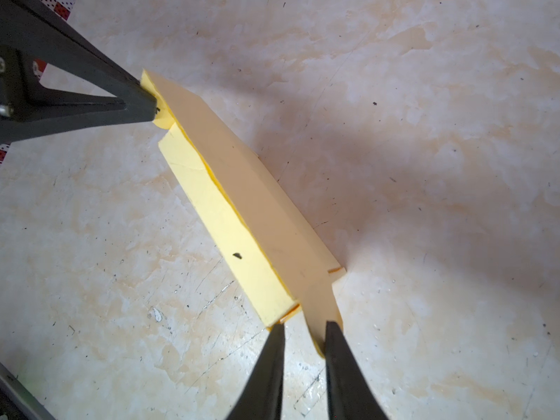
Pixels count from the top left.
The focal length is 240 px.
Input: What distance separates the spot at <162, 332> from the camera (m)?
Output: That's 0.277 metres.
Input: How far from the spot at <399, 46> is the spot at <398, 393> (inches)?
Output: approx 11.9 inches
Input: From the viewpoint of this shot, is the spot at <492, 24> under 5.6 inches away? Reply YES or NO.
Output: NO.
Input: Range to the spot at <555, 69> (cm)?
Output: It's about 17.7 centimetres away.
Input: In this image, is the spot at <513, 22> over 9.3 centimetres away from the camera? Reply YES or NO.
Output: YES.
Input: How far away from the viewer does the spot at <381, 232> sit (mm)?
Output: Maybe 210 millimetres.
